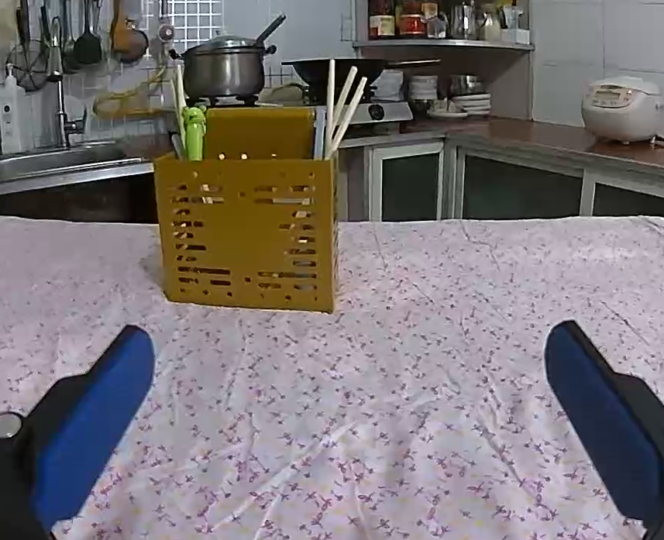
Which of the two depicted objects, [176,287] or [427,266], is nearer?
[176,287]

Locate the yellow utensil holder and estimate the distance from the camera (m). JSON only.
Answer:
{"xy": [249, 239], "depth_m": 0.390}

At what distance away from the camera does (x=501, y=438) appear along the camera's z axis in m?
0.253

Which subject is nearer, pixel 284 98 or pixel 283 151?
pixel 283 151

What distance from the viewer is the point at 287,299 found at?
40.9 cm

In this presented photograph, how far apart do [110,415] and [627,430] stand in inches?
3.93

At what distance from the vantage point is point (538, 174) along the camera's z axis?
1.247 metres

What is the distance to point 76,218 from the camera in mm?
1032

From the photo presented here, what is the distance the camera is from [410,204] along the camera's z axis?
1.507 metres

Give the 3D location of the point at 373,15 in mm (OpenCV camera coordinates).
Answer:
(168, -1046, 1766)

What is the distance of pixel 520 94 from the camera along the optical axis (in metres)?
1.790

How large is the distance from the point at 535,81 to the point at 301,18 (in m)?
0.992

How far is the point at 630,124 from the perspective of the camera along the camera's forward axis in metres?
1.144

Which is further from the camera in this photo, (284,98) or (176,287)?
(284,98)

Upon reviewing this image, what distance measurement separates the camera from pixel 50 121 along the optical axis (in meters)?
1.300

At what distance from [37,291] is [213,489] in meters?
0.305

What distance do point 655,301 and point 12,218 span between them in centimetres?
83.3

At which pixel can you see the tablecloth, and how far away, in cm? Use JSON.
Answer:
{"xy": [424, 375], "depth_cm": 31.9}

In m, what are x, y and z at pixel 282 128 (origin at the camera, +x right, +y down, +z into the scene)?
(-0.047, -0.130, 0.426)
